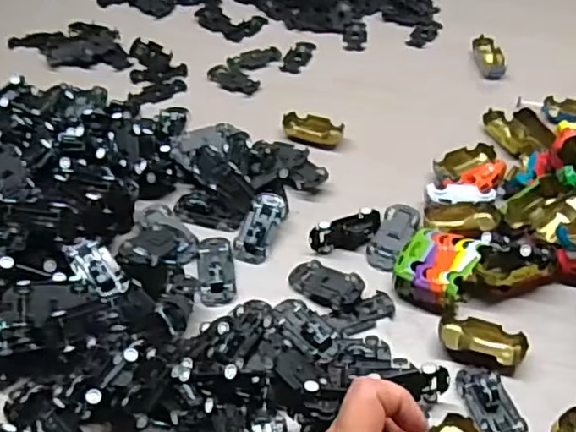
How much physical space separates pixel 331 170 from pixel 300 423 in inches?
10.70

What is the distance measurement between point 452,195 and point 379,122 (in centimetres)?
15.6

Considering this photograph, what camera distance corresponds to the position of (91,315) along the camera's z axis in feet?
1.514

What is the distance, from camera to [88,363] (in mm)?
443

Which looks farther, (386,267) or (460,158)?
(460,158)

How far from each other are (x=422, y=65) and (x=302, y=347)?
1.423ft

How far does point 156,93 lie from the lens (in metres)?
0.709

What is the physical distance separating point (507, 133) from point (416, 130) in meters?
0.093

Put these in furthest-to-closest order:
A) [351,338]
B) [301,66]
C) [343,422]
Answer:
[301,66], [351,338], [343,422]

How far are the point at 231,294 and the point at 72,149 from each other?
7.67 inches

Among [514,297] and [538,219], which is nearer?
[514,297]

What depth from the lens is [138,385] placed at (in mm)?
422

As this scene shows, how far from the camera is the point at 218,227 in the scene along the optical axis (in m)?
0.558

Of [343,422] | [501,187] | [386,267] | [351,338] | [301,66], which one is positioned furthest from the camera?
[301,66]

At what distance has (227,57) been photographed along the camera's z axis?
2.439ft

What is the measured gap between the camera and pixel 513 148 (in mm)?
609

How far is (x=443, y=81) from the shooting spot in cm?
72.0

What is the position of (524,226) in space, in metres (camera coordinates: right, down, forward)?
(0.208, 0.010, 0.528)

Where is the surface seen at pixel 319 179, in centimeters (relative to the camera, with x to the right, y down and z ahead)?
(3.1, -3.4, 57.8)

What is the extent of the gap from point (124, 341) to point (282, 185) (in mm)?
216

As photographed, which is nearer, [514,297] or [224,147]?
[514,297]

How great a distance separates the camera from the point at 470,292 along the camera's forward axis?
495 mm

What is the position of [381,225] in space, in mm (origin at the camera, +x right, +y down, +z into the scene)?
(83, 9, 539)
